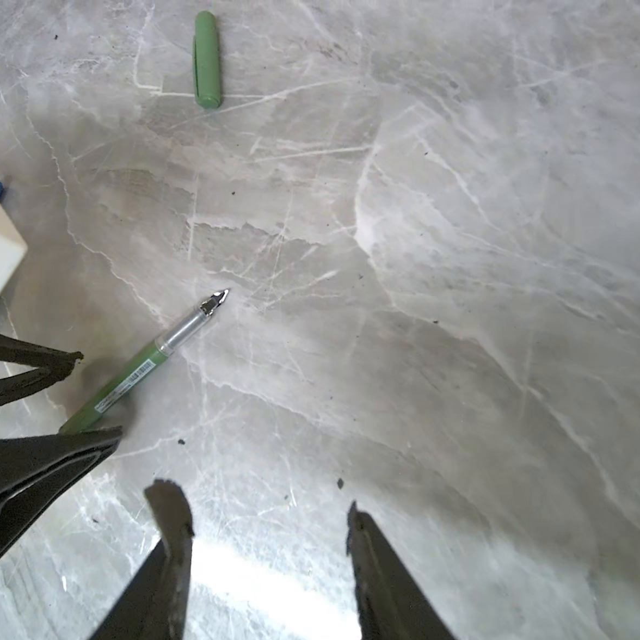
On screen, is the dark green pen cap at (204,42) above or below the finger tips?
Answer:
Above.
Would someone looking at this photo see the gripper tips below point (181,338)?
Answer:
Yes.
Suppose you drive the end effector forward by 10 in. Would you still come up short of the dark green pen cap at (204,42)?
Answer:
No.
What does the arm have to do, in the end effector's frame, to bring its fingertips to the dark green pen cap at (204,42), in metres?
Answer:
0.035 m left / 0.131 m up / 0.208 m forward.
